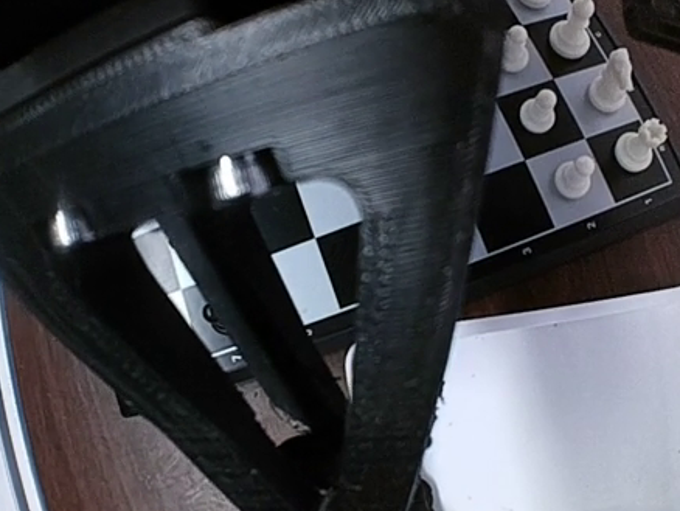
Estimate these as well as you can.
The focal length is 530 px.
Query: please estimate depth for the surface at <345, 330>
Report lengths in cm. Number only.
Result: 21.1
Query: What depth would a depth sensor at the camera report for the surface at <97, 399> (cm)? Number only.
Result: 23.4
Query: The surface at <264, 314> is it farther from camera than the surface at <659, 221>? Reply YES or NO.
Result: NO
